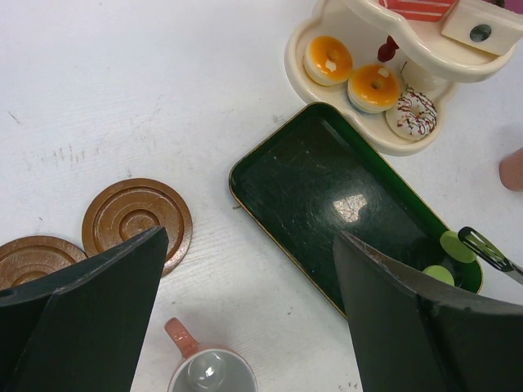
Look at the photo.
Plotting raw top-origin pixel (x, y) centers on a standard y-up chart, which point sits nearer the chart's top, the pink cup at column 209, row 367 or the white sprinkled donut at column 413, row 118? the pink cup
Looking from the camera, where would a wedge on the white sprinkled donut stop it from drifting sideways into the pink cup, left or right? left
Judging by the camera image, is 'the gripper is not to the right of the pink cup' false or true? false
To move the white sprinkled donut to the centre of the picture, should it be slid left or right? left
